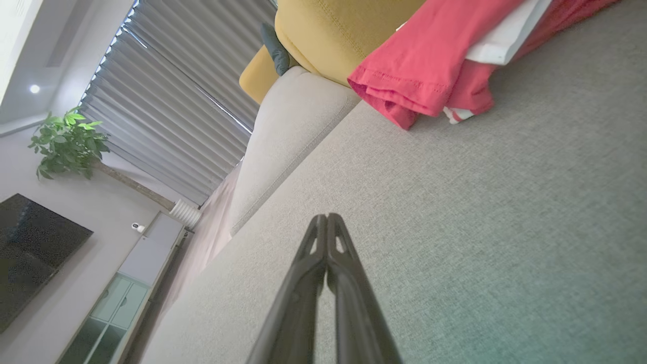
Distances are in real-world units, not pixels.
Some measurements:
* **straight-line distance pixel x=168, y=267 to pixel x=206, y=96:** 7 feet
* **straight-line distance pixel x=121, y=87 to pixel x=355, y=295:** 14 feet
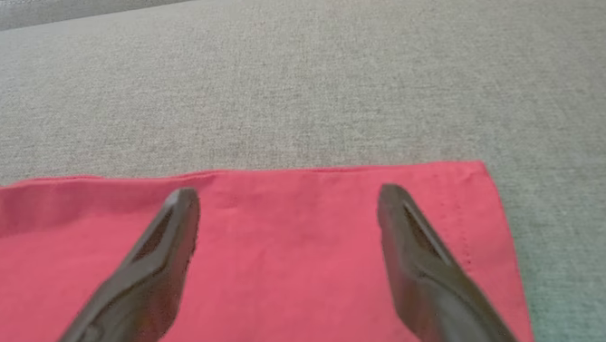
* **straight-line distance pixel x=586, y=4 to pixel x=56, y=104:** 1 foot
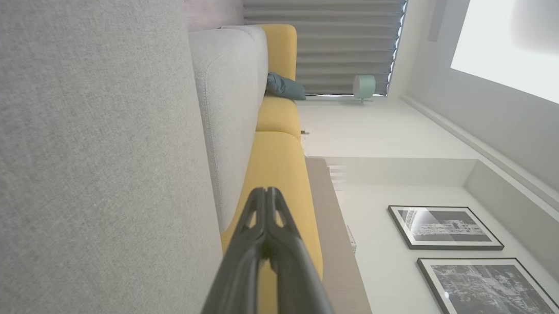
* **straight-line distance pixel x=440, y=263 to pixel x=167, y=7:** 6 feet
